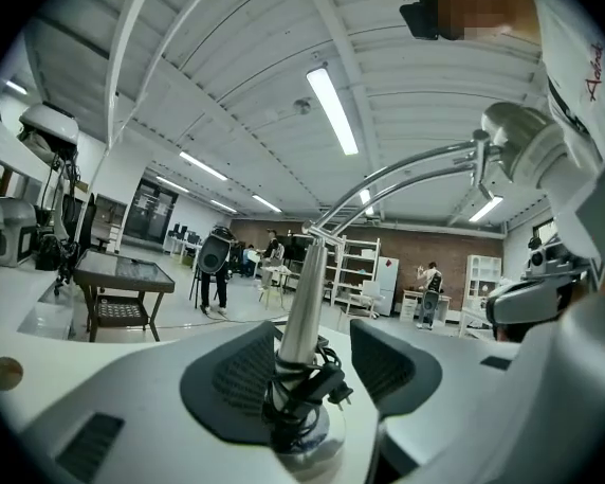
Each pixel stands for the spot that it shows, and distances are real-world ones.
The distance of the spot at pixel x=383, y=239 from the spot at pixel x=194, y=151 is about 5.49 meters.
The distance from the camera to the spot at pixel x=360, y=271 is 4.09 meters.
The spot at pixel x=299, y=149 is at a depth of 2.59 meters.
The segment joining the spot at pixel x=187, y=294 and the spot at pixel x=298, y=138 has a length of 3.19 meters.
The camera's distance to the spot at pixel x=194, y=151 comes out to 3.04 meters.
